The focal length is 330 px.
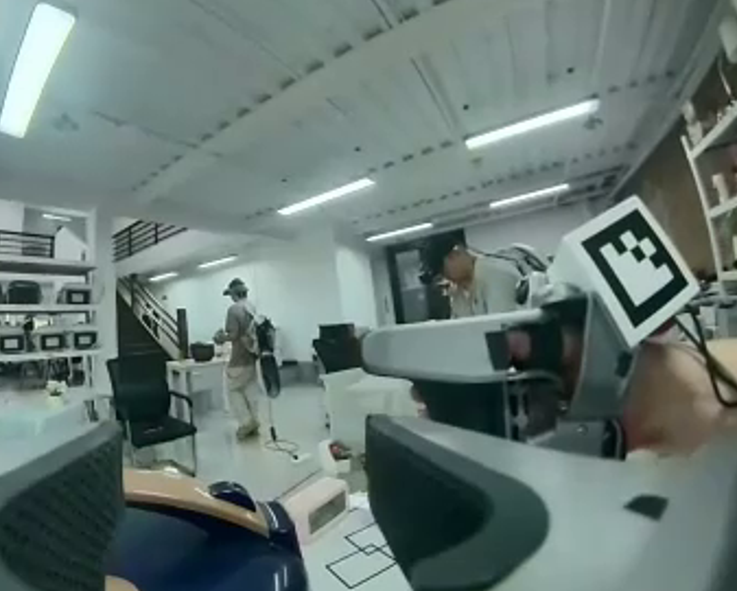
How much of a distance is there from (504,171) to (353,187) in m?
2.64

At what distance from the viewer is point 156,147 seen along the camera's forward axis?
2389 millimetres

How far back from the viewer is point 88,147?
2.00 metres

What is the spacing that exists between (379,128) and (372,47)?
116.2cm

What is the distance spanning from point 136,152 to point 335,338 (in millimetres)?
2659

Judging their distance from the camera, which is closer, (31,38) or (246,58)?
(31,38)

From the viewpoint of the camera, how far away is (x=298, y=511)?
0.52m

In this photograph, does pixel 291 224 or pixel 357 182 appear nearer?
pixel 357 182

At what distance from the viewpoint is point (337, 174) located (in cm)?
393.2

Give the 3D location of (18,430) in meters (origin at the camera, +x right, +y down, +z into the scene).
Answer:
(-1.969, 0.902, 1.171)

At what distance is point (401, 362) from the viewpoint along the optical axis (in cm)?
19.4

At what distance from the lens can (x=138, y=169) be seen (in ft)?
8.65

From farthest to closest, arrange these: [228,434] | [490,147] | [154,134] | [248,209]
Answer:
[248,209]
[490,147]
[228,434]
[154,134]

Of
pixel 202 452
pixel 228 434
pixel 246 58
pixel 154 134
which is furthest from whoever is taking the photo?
pixel 228 434

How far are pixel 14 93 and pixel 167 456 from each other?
2.97 m

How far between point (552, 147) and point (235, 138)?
3991 mm

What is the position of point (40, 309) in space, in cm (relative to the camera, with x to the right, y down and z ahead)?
(-274.2, 19.2, 190.2)

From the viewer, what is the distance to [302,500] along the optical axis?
0.54 metres

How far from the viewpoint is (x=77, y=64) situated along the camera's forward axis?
1187mm

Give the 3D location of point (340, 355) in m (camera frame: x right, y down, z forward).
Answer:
(-0.257, 0.579, 3.192)

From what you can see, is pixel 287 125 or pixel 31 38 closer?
pixel 31 38

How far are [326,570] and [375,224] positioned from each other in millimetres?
5323

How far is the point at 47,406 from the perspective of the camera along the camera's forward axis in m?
1.48
